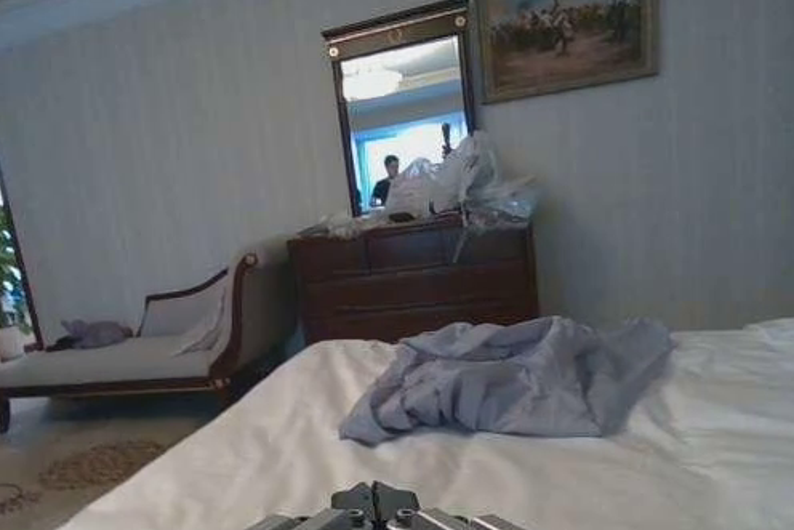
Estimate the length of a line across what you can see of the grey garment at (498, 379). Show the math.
Actual size ≈ 49.4 cm
Endpoints: (375, 384), (656, 374)
Size in the image = √((656 - 375)² + (384 - 374)²) = 281 px
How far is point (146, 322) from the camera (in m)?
3.96
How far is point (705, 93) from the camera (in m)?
2.85
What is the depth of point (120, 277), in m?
4.02
